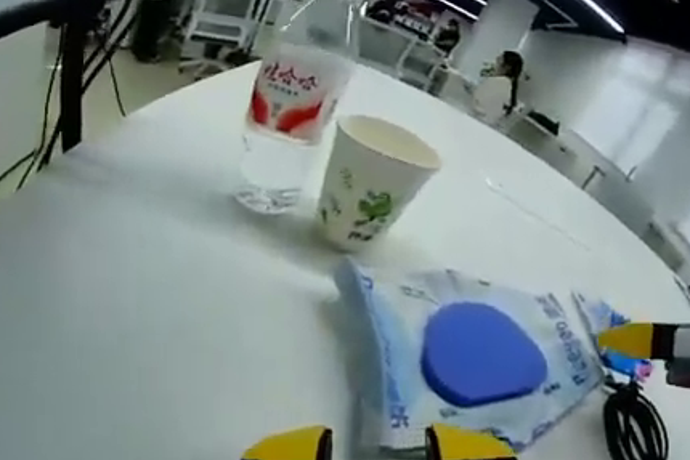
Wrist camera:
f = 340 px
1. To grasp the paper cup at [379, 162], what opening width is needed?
5.8 centimeters.
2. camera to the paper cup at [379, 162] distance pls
18.5 centimeters.
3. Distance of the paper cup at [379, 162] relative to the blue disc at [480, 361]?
13.6 centimeters.
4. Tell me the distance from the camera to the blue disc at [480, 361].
20.6 centimeters.
